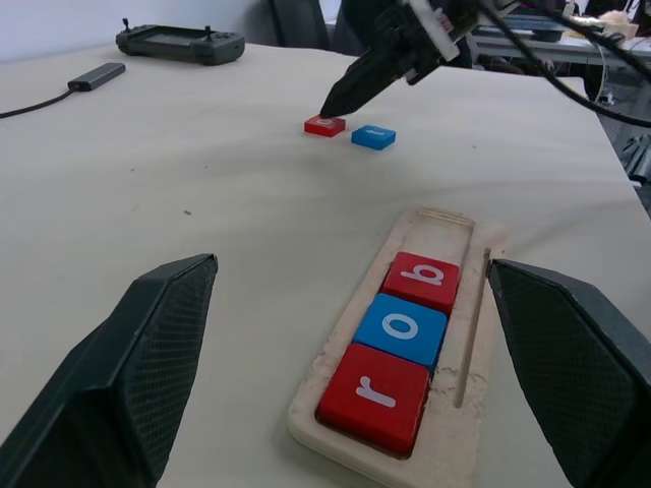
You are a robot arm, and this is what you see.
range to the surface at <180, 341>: 7.7 centimeters
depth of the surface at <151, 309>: 6.8 centimeters
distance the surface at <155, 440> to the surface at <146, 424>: 0.5 centimeters
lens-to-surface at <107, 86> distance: 47.8 centimeters
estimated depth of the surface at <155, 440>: 6.7 centimeters
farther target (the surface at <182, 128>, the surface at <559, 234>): the surface at <182, 128>
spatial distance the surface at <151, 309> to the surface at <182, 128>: 33.5 centimeters
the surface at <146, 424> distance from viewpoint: 6.4 centimeters
